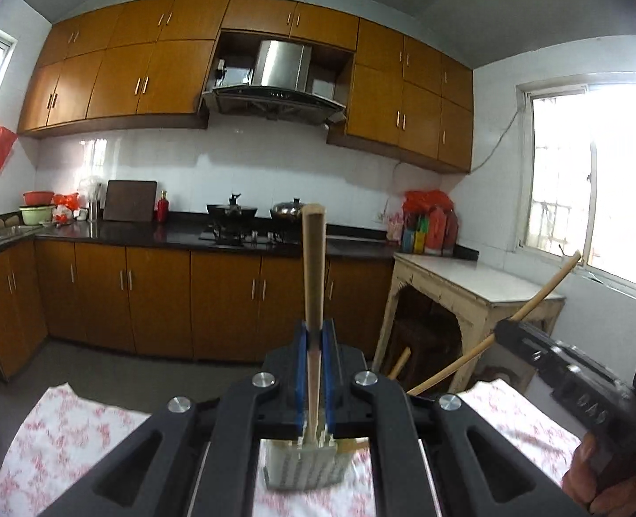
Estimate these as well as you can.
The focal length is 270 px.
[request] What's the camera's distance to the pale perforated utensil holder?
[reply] 0.29 metres
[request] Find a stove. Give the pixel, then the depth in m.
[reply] (244, 236), 1.53 metres
